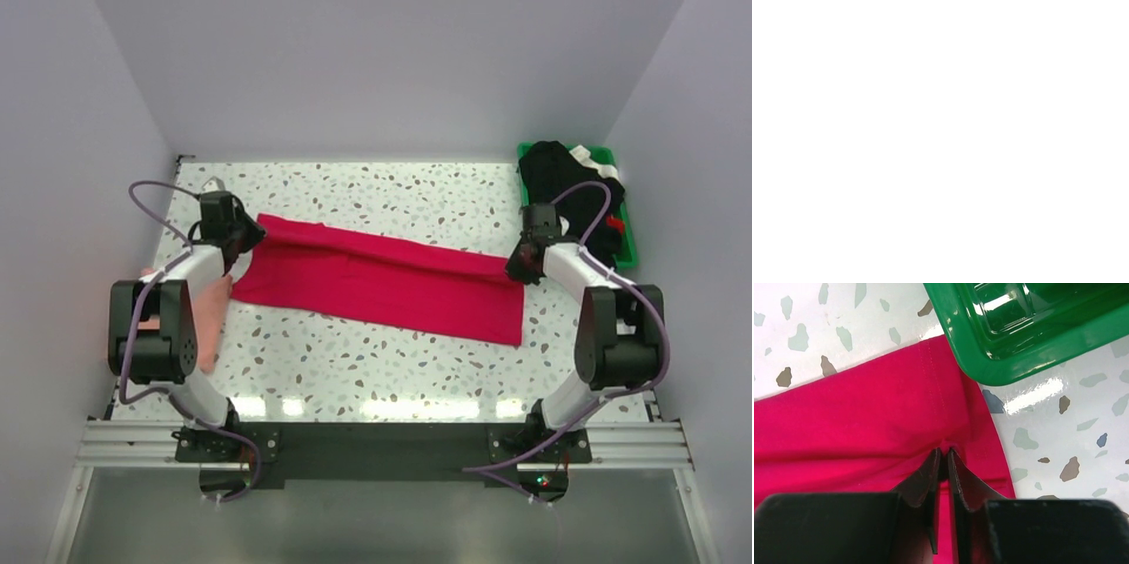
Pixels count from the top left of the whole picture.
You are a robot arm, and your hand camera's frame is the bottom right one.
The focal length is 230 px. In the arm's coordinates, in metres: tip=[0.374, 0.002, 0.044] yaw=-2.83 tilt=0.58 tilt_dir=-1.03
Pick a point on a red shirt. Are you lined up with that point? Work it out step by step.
Red shirt: at (860, 412)
Where the gripper would land: (949, 439)
Offset right in the picture ≈ -0.069 m
Offset up in the picture ≈ 0.019 m
Picture right, in the arm's axes = (cos(yaw), sin(yaw)) = (cos(-2.83), sin(-2.83)) = (-0.952, -0.307)
Picture up, in the arm's axes = (-sin(yaw), cos(yaw)) = (0.307, -0.952)
Move = offset right × picture right + offset up × picture up = -0.069 × (-0.952, -0.307) + 0.019 × (0.307, -0.952) = (0.072, 0.003) m
Goal = tip + move = (0.374, 0.002) + (0.072, 0.003) = (0.446, 0.005) m
Length of the move = √(0.072² + 0.003²) = 0.072 m
Lined up (within 0.02 m)? 0.072 ≥ 0.02, so no
